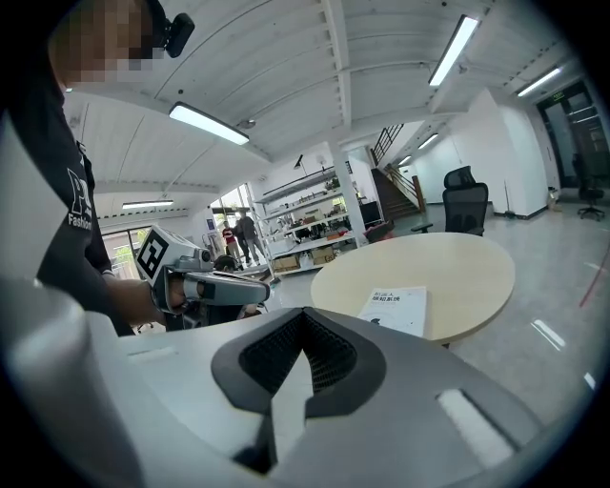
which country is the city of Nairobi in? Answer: Nairobi is in Kenya.
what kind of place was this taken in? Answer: It looks like an open-plan office or workshop with a white ceiling and a shiny gray floor.
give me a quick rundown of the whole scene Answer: A wide fisheye view shows a large indoor workspace with a round table, a black office chair, stocked shelves and a staircase further back. A person in dark clothing stands on the left by a gray handheld device, and a gray gripper fills the bottom of the view. A few other people are visible in the background near the windows.
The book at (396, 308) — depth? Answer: 0.36 meters.
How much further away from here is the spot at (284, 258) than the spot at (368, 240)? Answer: 0.50 meters.
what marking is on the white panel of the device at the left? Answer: a black and white square marker
